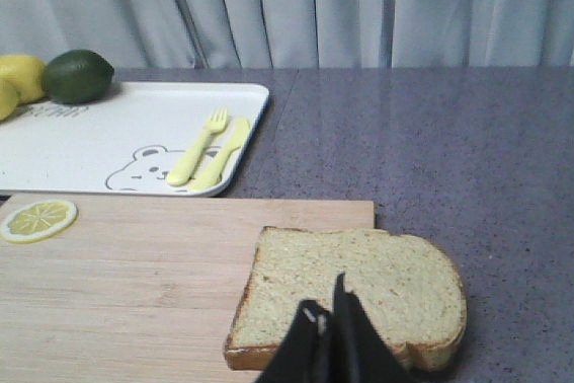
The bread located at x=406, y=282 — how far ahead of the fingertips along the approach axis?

That'd be 19.0 centimetres.

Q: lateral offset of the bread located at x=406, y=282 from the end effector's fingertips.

That's 5.2 centimetres right.

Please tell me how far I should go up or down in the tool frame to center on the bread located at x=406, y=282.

It's 9.5 centimetres down.

